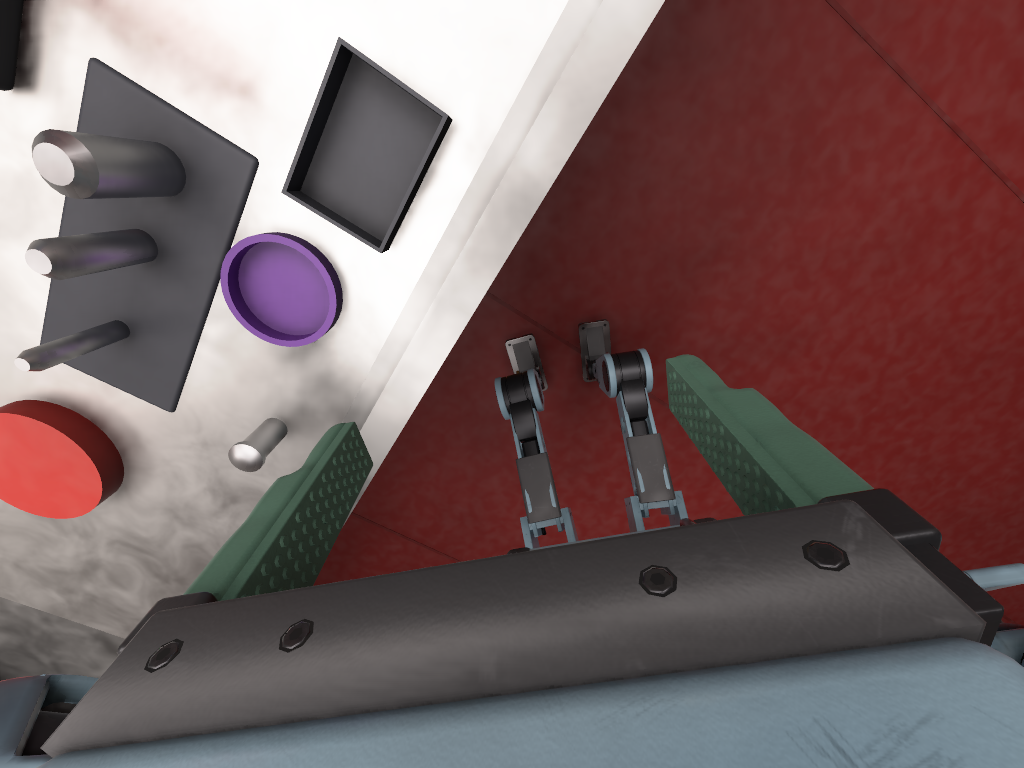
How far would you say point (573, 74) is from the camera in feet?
0.84

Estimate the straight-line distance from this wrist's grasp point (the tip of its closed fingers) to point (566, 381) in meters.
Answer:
1.24

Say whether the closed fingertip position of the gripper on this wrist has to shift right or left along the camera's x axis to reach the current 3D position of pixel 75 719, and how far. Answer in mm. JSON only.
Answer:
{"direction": "left", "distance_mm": 57}

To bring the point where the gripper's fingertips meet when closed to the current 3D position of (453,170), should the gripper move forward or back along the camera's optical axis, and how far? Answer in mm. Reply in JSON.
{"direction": "forward", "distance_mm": 194}

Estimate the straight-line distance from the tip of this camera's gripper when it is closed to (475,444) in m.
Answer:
1.35

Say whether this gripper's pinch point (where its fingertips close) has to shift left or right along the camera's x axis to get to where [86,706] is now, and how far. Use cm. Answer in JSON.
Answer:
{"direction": "left", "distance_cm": 5.7}

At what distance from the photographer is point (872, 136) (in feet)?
3.56

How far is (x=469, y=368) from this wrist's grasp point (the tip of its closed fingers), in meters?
1.22

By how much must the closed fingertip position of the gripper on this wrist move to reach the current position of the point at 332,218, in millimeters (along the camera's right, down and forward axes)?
(-145, -145, 190)

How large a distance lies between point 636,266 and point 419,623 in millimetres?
1279

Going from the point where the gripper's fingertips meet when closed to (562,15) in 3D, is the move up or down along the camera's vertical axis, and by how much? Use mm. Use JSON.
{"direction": "up", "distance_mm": 252}

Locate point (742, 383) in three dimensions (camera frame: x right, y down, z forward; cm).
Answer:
(75.2, -0.2, 137.9)

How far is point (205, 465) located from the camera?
1.547 ft

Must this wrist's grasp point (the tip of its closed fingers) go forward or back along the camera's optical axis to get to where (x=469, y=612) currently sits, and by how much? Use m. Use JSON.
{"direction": "back", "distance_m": 0.096}

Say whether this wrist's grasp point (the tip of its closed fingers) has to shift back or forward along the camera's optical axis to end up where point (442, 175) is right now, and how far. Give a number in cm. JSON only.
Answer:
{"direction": "forward", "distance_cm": 19.6}

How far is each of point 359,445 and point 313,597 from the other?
0.09 m

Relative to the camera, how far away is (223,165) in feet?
1.12

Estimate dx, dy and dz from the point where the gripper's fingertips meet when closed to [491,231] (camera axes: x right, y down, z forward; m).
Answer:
(-0.014, -0.118, 0.143)

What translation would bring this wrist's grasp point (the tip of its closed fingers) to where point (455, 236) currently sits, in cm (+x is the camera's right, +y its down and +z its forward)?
(-4.4, -12.8, 18.3)

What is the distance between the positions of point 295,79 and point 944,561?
1.411 ft
